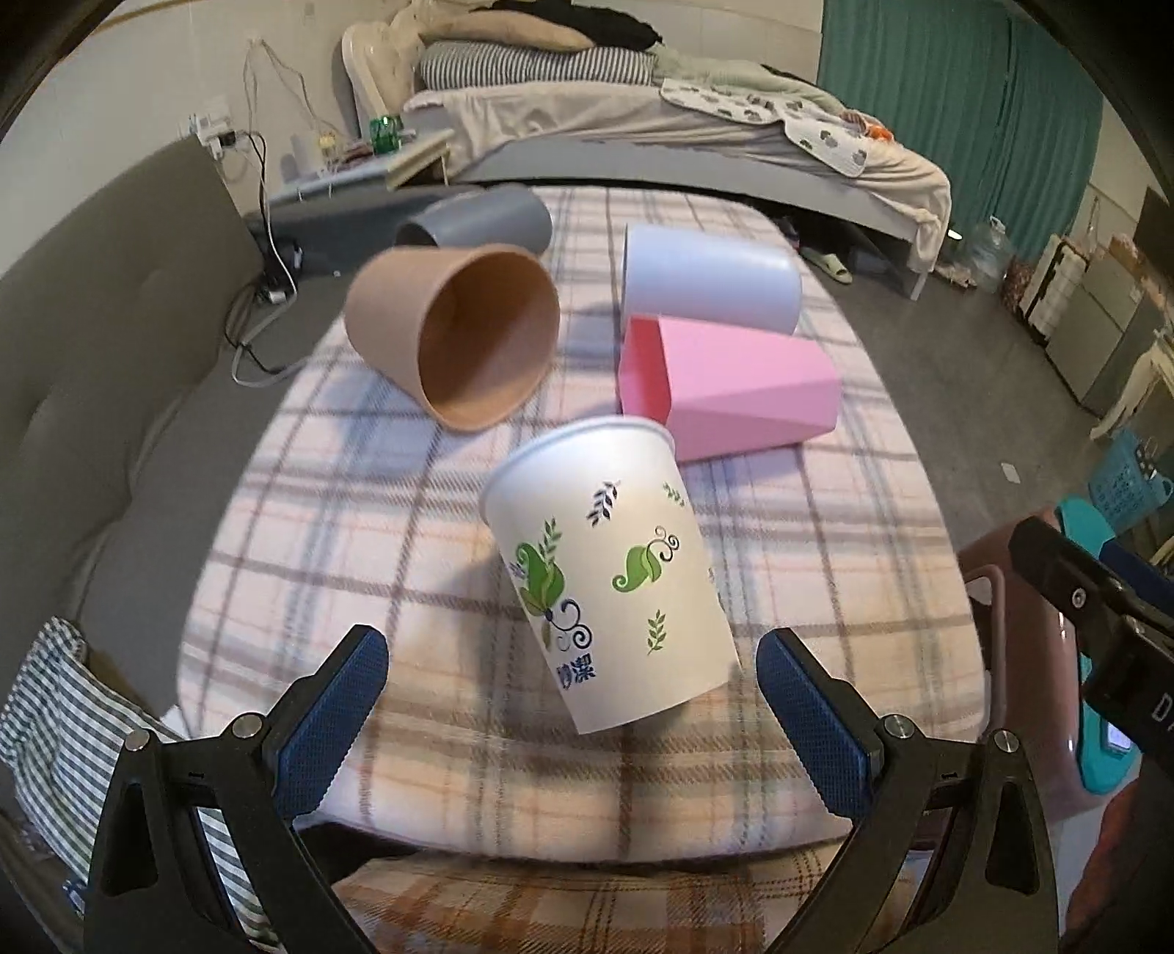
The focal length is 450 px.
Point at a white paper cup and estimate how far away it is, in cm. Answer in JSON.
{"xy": [613, 579], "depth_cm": 11.4}
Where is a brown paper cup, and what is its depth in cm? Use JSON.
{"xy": [459, 335], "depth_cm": 25.5}
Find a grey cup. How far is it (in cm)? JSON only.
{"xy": [478, 219], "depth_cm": 25.5}
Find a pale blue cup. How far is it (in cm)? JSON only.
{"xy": [708, 279], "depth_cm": 20.9}
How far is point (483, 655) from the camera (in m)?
0.16
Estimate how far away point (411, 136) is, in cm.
91.2
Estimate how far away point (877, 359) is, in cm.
105.8
